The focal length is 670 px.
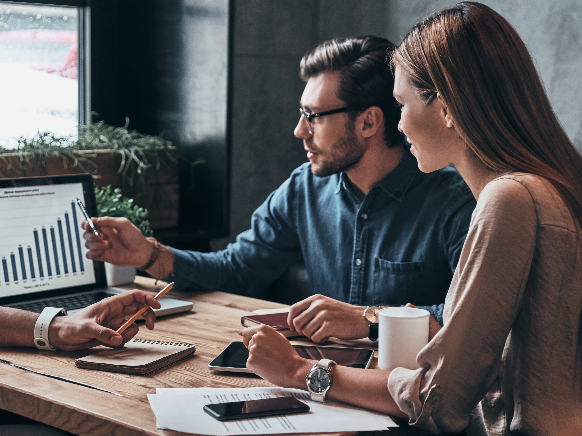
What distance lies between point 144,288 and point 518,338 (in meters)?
1.19

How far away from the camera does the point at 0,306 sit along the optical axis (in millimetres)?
1487

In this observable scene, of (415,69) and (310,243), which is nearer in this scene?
(415,69)

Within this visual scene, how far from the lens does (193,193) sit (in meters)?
3.02

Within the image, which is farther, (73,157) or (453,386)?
(73,157)

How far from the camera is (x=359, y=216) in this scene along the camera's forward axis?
1986 mm

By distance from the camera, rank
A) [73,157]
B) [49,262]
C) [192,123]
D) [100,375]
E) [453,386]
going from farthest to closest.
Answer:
[192,123] → [73,157] → [49,262] → [100,375] → [453,386]

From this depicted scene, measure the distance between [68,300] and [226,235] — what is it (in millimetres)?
1203

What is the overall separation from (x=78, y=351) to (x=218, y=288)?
2.28 ft

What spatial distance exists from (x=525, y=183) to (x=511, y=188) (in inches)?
1.2

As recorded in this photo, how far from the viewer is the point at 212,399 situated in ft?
3.85

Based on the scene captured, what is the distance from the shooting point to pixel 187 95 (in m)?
2.96

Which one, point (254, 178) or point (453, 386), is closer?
point (453, 386)

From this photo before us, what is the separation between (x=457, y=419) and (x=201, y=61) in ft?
7.19

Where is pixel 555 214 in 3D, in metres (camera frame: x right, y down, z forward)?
(0.44, -0.01, 1.11)

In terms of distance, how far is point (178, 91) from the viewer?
298 centimetres

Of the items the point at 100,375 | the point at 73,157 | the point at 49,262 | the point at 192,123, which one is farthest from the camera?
the point at 192,123

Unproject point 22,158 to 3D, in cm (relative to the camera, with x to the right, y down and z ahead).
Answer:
(-92, -20, 232)

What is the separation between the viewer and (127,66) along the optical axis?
3065 mm

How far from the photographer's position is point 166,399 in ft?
3.80

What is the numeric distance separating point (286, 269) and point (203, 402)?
1.19m

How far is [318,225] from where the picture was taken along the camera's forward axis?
2.11 meters

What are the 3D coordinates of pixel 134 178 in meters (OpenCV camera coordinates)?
(-0.61, -0.16, 2.65)
